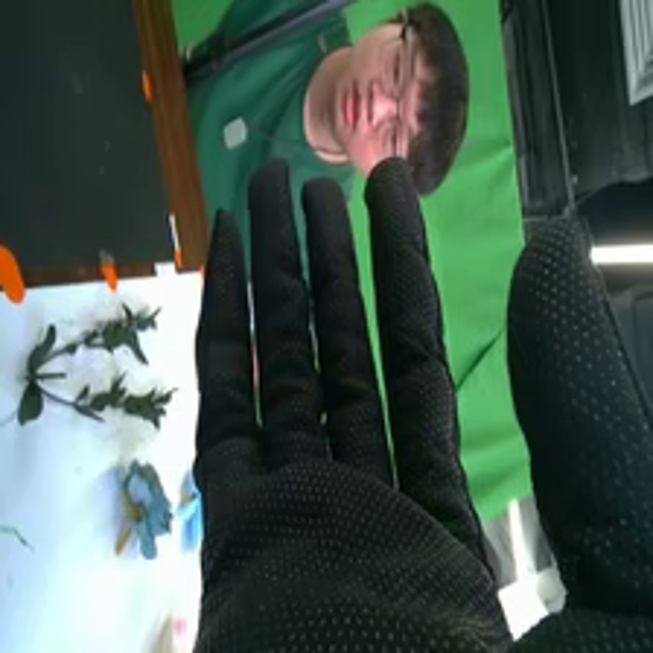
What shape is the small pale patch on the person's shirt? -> A rounded square
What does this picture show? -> A black-gloved hand with white dots is held up in front of a person with glasses and a green backdrop, with leafy sprigs and a flower on a white surface to one side.
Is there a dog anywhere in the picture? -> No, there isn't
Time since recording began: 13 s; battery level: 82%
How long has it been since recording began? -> 13 s
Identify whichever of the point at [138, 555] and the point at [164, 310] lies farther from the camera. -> Of the point at [138, 555] and the point at [164, 310], the more remote from the camera is the point at [164, 310].
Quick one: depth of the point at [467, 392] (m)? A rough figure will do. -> The point at [467, 392] sits 1.42 metres from the camera.
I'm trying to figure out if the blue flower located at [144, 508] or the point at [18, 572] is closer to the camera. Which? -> Of the blue flower located at [144, 508] and the point at [18, 572], nearest the camera position is the point at [18, 572].
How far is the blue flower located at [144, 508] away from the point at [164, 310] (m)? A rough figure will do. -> The distance of the blue flower located at [144, 508] from the point at [164, 310] is about 0.14 metres.
